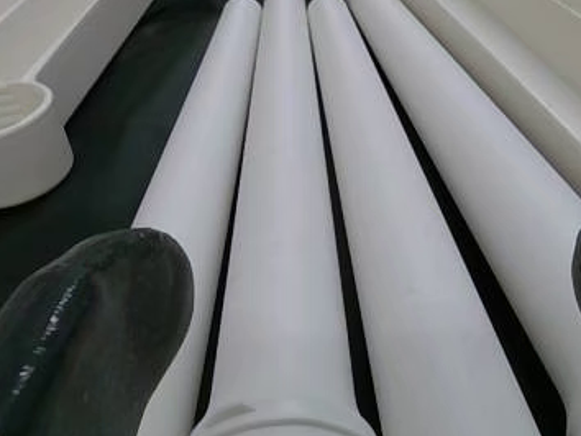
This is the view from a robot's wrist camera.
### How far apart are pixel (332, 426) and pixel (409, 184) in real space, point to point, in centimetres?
approx. 10.1 centimetres

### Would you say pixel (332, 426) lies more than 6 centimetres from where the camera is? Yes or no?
yes

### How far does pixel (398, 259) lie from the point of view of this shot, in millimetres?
approx. 181 millimetres

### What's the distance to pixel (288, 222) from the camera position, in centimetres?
approx. 20.2 centimetres

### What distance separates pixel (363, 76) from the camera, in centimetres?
approx. 29.3 centimetres

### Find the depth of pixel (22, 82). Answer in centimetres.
approx. 26.3 centimetres

